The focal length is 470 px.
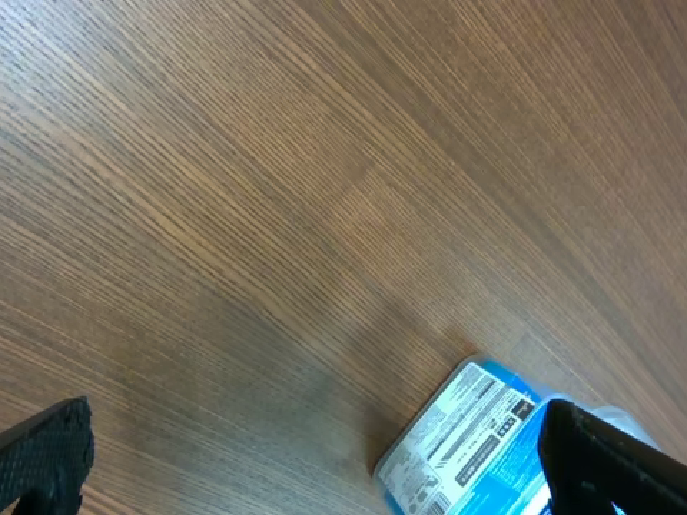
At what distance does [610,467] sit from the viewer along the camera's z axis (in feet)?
0.245

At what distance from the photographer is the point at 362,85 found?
0.236 m

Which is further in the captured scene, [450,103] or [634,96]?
[634,96]

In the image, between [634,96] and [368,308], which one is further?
[634,96]

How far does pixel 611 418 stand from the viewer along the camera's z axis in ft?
1.226

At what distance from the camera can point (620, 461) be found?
7.2 centimetres

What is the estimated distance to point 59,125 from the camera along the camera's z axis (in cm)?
18.8

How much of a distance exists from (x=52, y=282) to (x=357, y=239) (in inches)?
5.85

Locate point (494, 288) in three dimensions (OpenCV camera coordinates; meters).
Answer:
(0.095, 0.019, 0.298)

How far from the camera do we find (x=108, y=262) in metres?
0.207

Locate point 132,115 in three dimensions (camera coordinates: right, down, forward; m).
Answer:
(-0.092, -0.062, 0.198)

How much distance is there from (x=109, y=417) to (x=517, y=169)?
0.264 metres

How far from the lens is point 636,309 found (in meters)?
0.357

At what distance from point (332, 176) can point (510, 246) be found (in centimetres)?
12.8

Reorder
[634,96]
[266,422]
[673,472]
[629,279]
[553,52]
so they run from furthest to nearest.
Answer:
1. [629,279]
2. [634,96]
3. [553,52]
4. [266,422]
5. [673,472]

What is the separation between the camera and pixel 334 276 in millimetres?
253

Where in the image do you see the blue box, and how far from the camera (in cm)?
[473, 438], 27.1 cm

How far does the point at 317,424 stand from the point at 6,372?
0.159 meters
